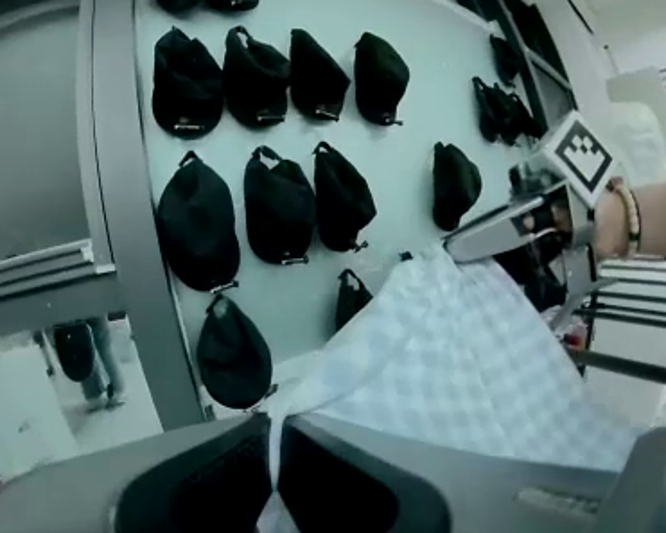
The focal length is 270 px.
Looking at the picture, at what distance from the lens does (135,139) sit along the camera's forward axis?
34.1cm

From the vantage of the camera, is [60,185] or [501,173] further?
[501,173]

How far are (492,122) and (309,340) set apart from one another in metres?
1.045

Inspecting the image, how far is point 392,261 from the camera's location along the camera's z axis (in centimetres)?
75.5

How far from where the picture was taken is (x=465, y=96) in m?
0.944

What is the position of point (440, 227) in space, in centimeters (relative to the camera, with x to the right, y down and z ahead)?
(33.8, -12.3, 84.5)

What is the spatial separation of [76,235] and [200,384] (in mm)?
478

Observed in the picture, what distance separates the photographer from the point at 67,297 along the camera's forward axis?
12.38 inches

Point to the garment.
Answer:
(480,363)

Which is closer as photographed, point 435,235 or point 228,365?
point 228,365

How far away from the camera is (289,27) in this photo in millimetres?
590

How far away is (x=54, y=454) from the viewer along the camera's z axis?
41.5 cm

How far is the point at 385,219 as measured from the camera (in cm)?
74.0

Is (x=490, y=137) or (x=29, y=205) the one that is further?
(x=490, y=137)

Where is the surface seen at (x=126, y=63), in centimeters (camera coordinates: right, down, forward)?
(-33.6, -36.4, 32.0)

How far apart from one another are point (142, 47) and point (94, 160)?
1.034 ft

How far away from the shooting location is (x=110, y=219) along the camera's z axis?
0.328 meters

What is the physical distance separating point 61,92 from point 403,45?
1021 millimetres
